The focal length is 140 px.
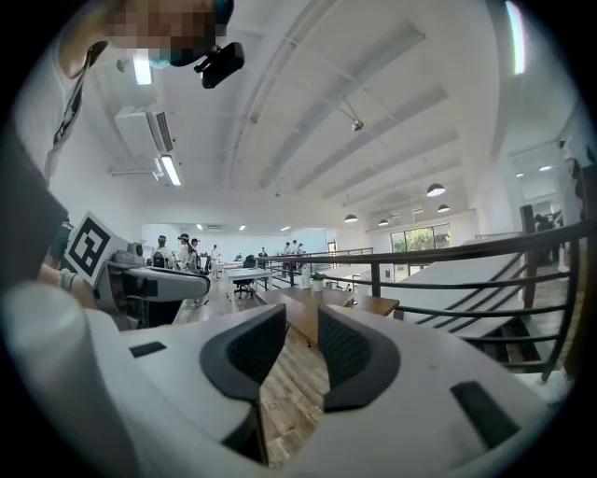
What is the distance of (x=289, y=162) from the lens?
3.905m

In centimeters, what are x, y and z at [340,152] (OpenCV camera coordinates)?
(120.2, -239.6, 358.6)

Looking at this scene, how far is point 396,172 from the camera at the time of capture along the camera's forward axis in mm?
3948

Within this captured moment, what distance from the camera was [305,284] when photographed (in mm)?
1330

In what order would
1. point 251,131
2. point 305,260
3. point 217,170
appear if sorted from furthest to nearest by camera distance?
point 217,170 → point 251,131 → point 305,260

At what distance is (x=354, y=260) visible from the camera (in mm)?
1199

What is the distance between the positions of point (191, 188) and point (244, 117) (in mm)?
3295

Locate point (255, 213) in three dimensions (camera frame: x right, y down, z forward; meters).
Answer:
(-1.539, -0.825, 4.818)

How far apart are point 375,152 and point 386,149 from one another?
32.9cm

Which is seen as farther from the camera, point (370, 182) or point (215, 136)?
point (370, 182)

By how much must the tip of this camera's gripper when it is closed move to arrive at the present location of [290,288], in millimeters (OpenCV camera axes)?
(-77, 474, 1288)

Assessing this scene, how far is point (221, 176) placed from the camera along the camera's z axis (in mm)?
3931

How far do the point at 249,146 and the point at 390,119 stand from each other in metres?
3.327

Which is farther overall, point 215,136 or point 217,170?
point 217,170

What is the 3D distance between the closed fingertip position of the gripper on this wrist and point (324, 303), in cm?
89.3

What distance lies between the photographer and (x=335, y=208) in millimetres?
5928

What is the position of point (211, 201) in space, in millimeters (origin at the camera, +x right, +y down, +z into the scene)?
(-2930, -1190, 4215)

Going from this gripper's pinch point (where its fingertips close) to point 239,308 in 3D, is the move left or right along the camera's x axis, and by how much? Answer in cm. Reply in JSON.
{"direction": "left", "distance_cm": 130.2}

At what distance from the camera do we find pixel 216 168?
11.490 feet

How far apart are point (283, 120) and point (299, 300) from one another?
10.555 feet

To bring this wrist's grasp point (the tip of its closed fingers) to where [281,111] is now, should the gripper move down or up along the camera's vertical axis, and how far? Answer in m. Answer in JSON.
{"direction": "up", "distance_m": 2.466}

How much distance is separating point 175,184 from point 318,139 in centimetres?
379.4

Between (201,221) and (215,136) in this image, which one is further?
(201,221)

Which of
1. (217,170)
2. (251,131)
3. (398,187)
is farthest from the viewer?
(398,187)

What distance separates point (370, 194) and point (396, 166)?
1648 millimetres

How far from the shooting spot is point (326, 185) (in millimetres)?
5302

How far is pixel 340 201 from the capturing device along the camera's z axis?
602.5cm
